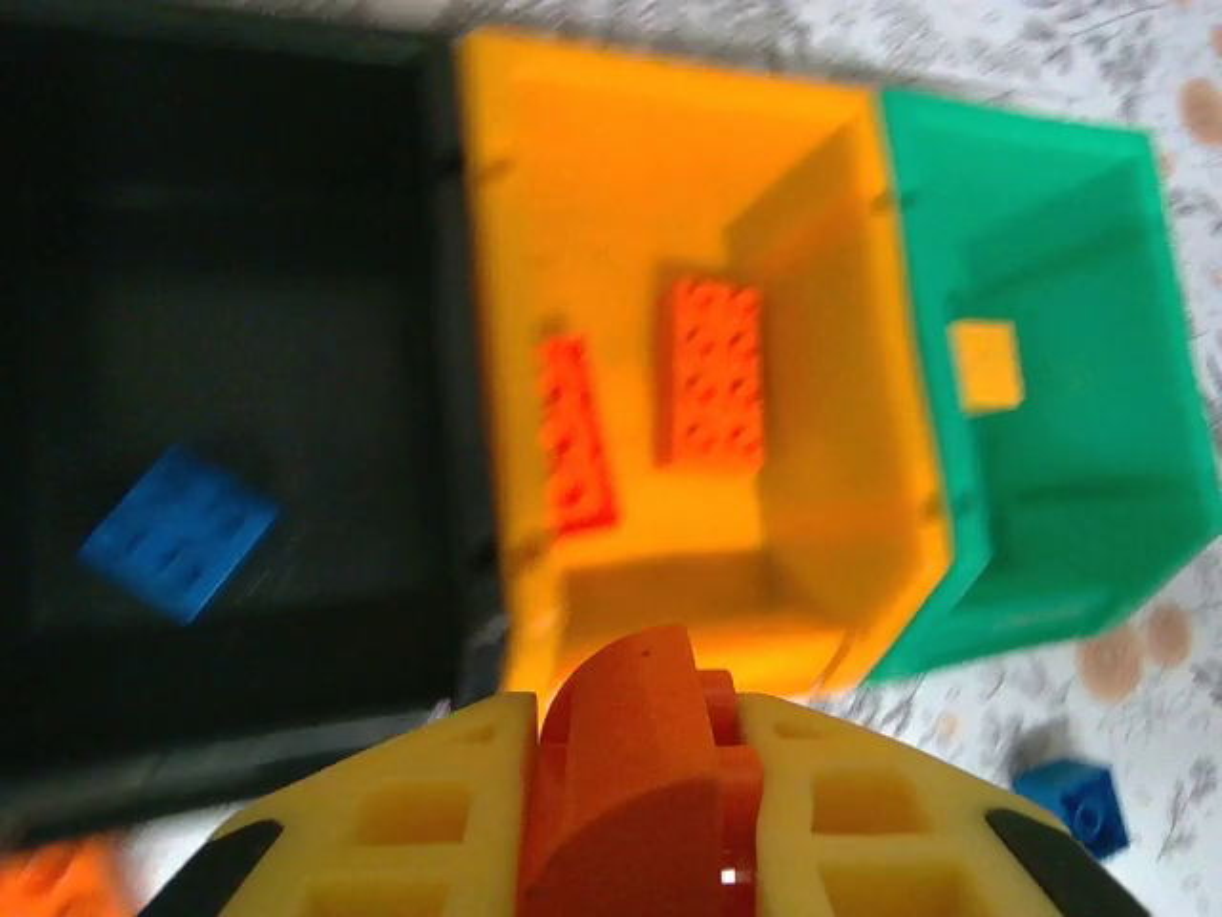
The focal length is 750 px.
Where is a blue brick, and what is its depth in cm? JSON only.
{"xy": [176, 533], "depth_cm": 18.7}
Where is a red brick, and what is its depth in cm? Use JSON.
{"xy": [640, 717], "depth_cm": 7.1}
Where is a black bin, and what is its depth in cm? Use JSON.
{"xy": [230, 755], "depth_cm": 16.6}
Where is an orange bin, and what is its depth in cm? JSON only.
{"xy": [667, 115], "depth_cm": 19.8}
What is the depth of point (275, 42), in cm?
15.9
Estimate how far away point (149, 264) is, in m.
0.212
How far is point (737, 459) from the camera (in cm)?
25.1
